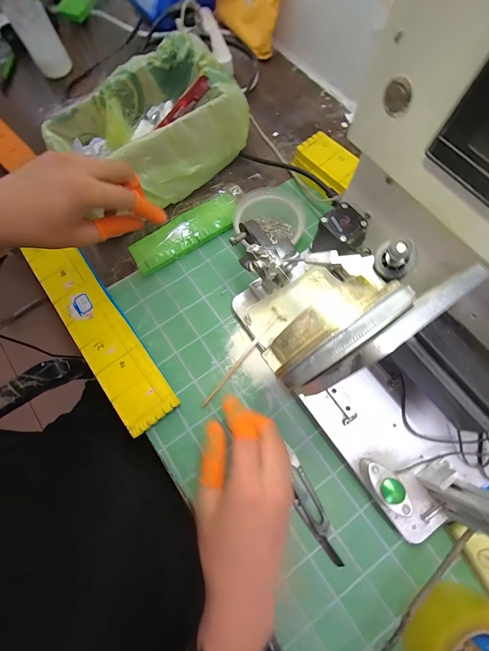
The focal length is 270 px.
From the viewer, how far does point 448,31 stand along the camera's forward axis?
0.444ft

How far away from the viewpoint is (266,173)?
44.5 cm

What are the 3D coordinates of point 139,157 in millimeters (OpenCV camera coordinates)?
(-136, -219, 352)

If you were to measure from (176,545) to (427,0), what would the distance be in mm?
598

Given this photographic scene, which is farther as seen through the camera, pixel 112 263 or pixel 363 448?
pixel 112 263

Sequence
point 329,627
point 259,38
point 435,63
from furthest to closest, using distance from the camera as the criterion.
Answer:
point 259,38 > point 329,627 > point 435,63

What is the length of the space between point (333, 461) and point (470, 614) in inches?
6.55

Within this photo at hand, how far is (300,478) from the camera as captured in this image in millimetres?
324

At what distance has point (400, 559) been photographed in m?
0.30

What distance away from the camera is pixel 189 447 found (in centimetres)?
34.1

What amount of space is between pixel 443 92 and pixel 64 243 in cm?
32.3

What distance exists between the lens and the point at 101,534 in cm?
40.4

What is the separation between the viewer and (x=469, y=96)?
141 millimetres

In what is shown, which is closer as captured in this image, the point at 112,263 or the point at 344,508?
the point at 344,508

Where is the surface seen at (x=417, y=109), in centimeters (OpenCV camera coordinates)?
(10.7, -13.5, 16.8)

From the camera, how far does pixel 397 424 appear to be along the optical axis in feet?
1.05

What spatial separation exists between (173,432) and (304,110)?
22.65 inches

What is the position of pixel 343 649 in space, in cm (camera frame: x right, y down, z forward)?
(10.1, 33.4, 27.8)

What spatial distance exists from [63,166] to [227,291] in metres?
0.23

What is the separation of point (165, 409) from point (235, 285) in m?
0.20

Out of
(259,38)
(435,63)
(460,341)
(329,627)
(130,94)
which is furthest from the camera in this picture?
(259,38)

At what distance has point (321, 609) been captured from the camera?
289mm

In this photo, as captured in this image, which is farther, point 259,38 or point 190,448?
point 259,38
